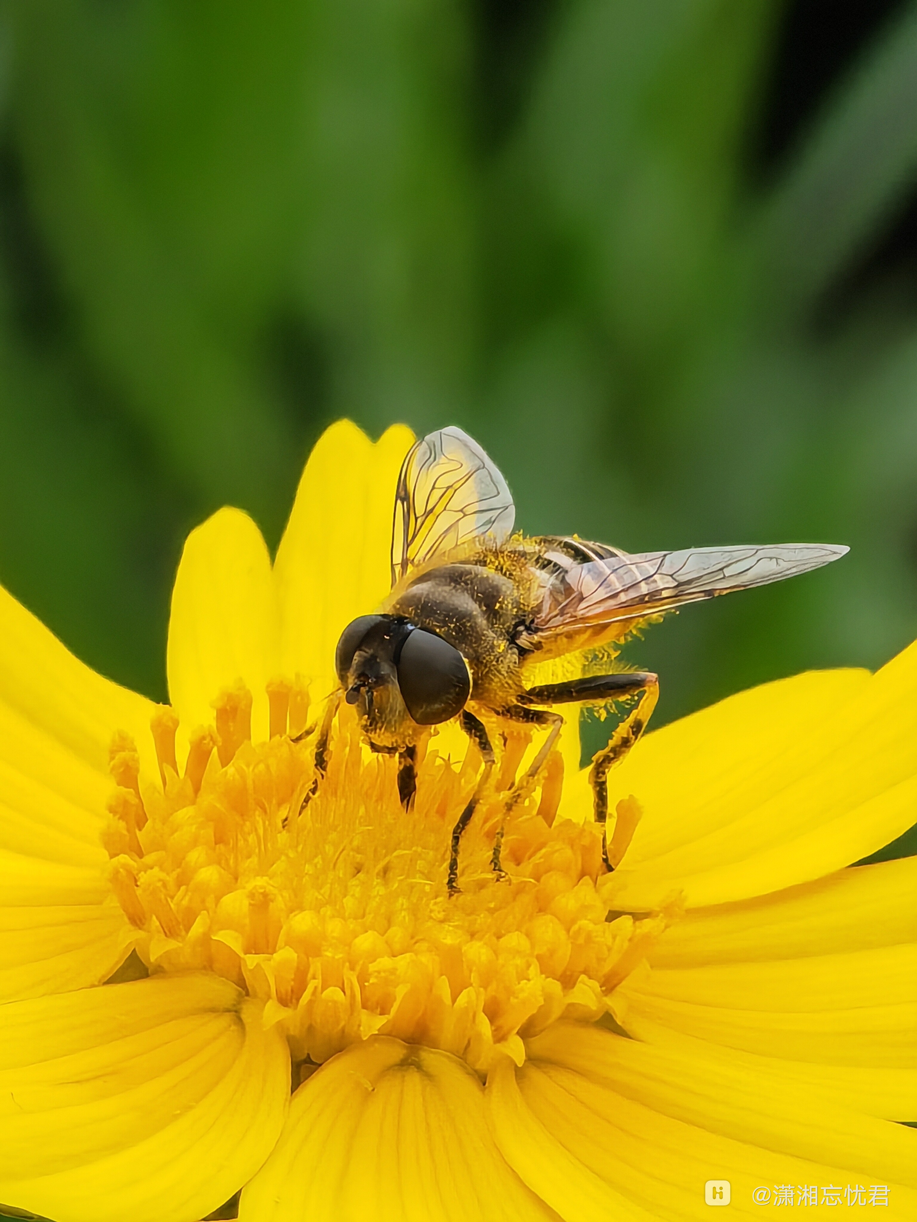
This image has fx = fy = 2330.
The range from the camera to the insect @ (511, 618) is 6 centimeters.
